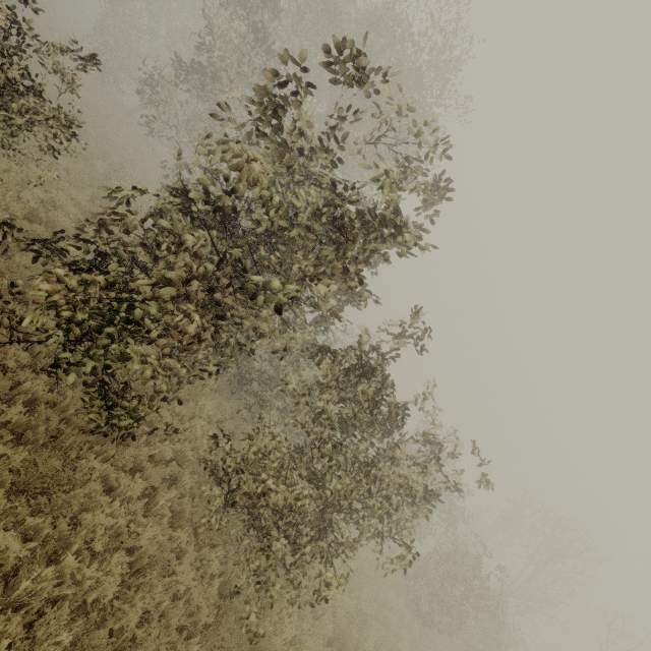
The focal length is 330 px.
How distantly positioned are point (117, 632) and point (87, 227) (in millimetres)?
10871

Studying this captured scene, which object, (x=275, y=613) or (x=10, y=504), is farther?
(x=275, y=613)

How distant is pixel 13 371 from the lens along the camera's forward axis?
218 inches

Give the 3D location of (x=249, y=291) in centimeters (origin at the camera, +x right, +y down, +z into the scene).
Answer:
(-124, -56, 534)

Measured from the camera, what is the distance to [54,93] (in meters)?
15.6

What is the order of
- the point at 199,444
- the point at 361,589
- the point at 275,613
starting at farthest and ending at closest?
the point at 361,589
the point at 199,444
the point at 275,613

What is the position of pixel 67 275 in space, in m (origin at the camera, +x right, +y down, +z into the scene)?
(-3.47, -0.68, 4.38)

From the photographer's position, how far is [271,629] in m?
6.51

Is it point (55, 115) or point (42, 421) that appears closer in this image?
point (55, 115)

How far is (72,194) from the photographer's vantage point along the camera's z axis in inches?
420

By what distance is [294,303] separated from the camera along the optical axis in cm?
559

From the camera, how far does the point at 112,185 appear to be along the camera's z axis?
47.7 feet

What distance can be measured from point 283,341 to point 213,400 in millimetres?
5214

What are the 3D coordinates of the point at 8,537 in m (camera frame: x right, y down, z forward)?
(-3.69, 2.47, 3.79)

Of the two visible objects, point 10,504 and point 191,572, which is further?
point 191,572

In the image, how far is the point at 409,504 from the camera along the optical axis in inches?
273

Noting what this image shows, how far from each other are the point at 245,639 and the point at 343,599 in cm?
508

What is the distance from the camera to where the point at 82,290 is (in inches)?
166

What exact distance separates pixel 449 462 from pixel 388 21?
25872mm

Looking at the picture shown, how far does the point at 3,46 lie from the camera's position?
396 centimetres

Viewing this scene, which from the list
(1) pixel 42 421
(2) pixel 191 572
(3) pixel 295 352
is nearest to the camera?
(1) pixel 42 421

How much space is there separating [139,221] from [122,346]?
79.5 inches
